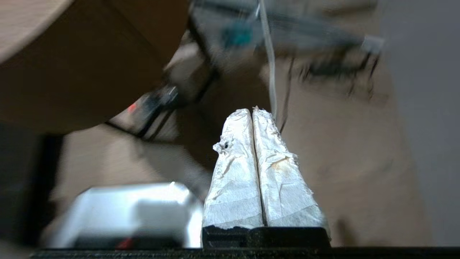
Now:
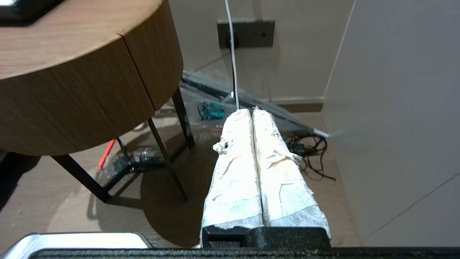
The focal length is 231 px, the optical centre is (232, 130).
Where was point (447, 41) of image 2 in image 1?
out of view
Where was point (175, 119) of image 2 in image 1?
[197, 48]
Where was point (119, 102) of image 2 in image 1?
[120, 66]
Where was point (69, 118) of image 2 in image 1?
[72, 97]
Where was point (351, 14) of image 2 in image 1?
out of view
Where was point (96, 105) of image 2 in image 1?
[95, 77]
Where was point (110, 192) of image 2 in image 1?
[148, 132]
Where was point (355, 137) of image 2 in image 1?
[422, 47]
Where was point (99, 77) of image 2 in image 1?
[82, 45]
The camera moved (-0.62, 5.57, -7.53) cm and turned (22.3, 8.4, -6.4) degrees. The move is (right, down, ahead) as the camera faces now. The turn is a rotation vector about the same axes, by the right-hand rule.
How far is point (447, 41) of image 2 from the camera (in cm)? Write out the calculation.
In image 1: out of view, so can't triangulate
Depth by eye ≈ 35.3 cm
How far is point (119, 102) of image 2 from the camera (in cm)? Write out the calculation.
In image 1: (120, 66)
Lens distortion: small
With the camera's turn undone = (120, 66) rotated by (-22.3, -8.4, 6.4) degrees = (84, 142)
Shift in y = 142 − 102 = 40 px
Pixels from centre = 142 − 130 = 12 px
Depth = (focal length × move down − pixels from centre × move ahead) ÷ shift = (231 × 5.57 − 12 × (-7.53)) ÷ 40 = (1286.67 − (-90.36)) ÷ 40 = 1377.03 ÷ 40 = 34.4 cm
